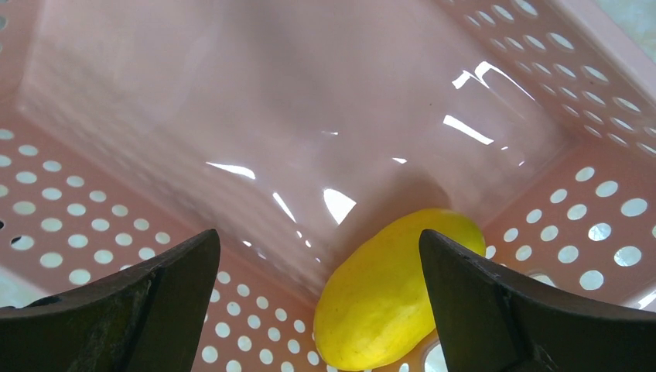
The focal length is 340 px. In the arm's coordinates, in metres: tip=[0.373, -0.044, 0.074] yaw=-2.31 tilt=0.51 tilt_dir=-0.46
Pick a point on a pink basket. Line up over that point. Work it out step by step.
Pink basket: pixel (76, 194)
Going straight down, the gripper lands at: (335, 187)
Gap right in the picture ≈ -0.147 m
Gap up in the picture ≈ -0.001 m
Picture right, in the arm's axes = (cos(yaw), sin(yaw)) = (cos(-2.31), sin(-2.31)) = (-0.674, -0.739)
Picture up, in the arm's axes = (-sin(yaw), cos(yaw)) = (0.739, -0.674)
Move = gap right × picture right + gap up × picture up = -0.147 × (-0.674, -0.739) + (-0.001) × (0.739, -0.674) = (0.098, 0.109) m
Goal = tip + move = (0.373, -0.044) + (0.098, 0.109) = (0.471, 0.065) m
Distance to move = √(0.098² + 0.109²) = 0.147 m
Lined up to begin with (within 0.02 m)? 0.147 ≥ 0.02, so no
